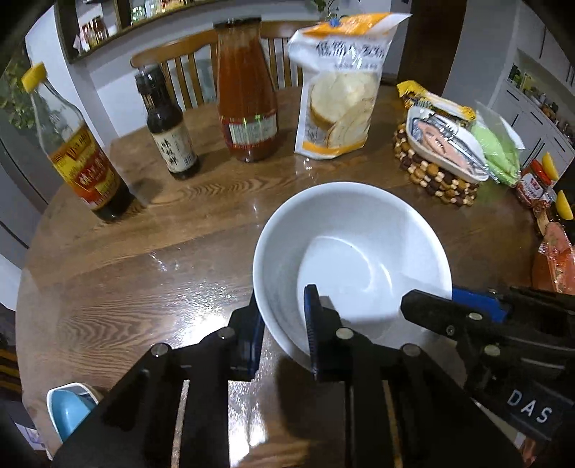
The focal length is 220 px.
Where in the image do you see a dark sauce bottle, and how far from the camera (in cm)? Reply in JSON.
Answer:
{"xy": [166, 126], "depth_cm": 19.6}

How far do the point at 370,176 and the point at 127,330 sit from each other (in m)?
0.340

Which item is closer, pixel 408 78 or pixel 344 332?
pixel 344 332

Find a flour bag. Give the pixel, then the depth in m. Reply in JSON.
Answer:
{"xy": [340, 86], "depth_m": 0.197}

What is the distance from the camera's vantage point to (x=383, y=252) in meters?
0.143

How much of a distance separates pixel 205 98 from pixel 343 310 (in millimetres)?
1181

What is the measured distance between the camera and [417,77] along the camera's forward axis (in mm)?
2078

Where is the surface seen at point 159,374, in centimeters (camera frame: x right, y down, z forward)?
(-4.2, 4.5, 5.2)

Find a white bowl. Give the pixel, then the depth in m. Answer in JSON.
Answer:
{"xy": [354, 259], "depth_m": 0.147}

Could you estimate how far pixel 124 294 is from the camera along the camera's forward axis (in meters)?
0.187

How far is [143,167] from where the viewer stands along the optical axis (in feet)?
0.948

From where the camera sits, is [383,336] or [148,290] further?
[148,290]

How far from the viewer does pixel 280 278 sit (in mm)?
128

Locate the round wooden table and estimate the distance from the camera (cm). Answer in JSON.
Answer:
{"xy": [161, 234], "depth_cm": 22.5}

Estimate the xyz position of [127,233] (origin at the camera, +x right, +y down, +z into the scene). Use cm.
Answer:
(-20.5, -0.2, 22.6)

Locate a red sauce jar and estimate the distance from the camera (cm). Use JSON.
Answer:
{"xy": [246, 94], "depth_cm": 19.5}

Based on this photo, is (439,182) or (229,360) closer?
(229,360)

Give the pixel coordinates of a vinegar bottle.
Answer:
(77,151)

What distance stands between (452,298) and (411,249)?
1.70 inches

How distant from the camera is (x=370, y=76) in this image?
0.197 m

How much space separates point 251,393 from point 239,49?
31.5cm

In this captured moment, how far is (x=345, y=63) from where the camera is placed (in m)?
0.183

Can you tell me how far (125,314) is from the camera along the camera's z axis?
0.578 ft
